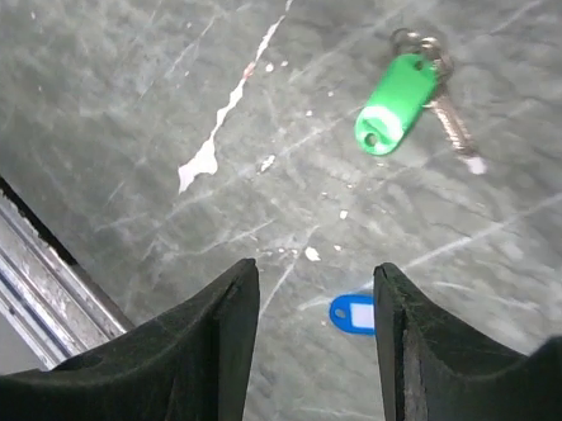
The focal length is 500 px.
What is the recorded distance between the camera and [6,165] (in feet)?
1.227

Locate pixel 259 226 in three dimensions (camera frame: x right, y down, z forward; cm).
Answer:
(-1.1, 0.9, 27.2)

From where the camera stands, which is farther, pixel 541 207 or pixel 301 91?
pixel 301 91

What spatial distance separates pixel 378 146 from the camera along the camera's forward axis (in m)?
0.226

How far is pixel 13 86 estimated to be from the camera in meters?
0.352

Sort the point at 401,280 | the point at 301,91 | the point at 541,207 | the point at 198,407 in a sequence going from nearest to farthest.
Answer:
the point at 198,407 < the point at 401,280 < the point at 541,207 < the point at 301,91

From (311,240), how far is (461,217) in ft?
0.255

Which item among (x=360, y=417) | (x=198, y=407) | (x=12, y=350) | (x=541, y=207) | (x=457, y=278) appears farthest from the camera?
(x=12, y=350)

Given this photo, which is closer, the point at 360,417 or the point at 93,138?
the point at 360,417

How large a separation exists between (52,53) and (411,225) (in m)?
0.248

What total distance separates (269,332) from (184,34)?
0.555ft

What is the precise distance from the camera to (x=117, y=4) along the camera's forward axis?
29.1 cm

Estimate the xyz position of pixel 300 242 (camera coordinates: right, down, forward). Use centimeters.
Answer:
(1.0, 1.7, 26.2)

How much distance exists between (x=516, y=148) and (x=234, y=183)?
145mm

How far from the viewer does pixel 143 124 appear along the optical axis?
11.80 inches

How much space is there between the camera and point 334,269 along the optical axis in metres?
0.254

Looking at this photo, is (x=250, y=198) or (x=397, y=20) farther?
(x=250, y=198)

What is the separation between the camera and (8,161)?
37.2 centimetres

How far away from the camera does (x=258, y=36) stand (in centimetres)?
24.9

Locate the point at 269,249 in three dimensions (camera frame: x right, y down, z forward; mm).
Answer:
(-6, 21, 272)

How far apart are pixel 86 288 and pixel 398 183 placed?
0.238m

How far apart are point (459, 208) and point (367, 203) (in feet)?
0.145

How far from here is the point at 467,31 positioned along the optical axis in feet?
0.652
